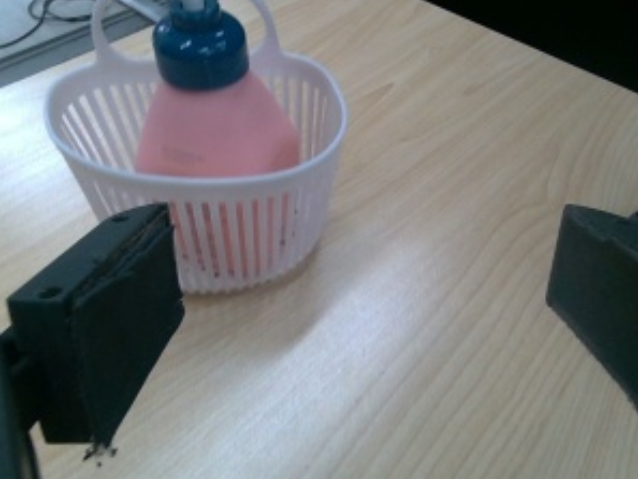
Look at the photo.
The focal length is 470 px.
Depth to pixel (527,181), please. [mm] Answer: Its depth is about 328 millimeters.
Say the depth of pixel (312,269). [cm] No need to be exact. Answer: It's roughly 28 centimeters from the lens.
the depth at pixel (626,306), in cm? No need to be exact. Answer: Somewhere near 8 centimeters.
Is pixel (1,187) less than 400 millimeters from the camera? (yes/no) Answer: yes
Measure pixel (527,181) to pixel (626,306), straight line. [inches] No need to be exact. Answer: It's about 11 inches.
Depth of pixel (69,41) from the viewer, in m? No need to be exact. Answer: Around 1.52 meters.
